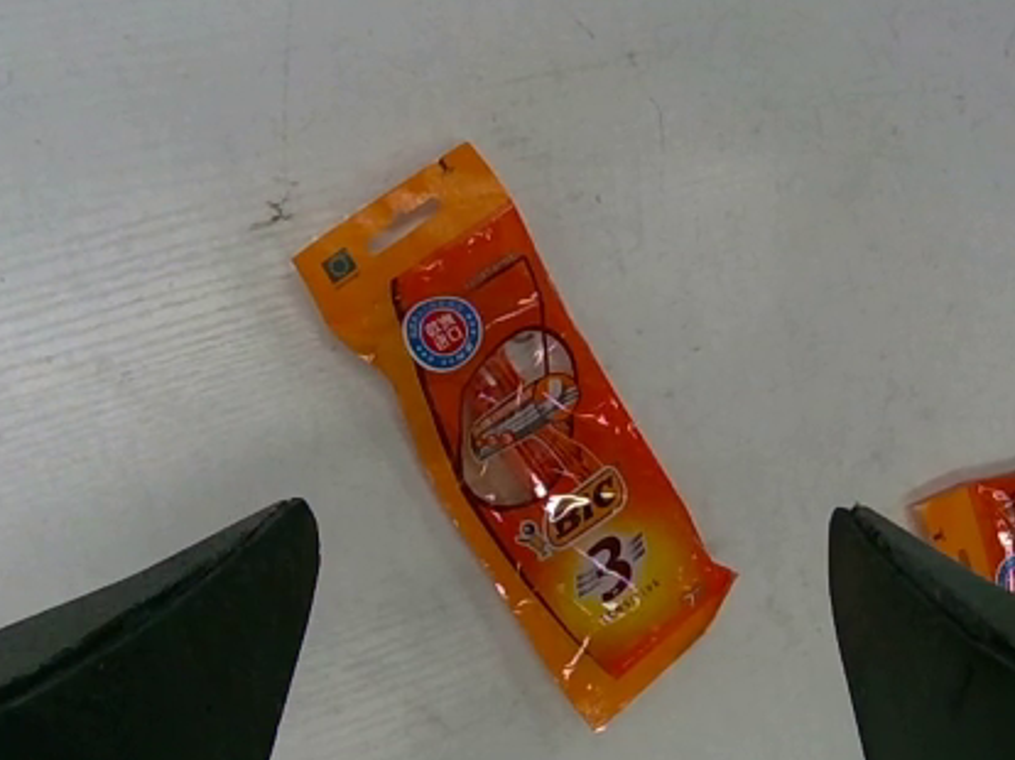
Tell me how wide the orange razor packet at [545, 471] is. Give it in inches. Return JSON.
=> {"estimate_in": 3}
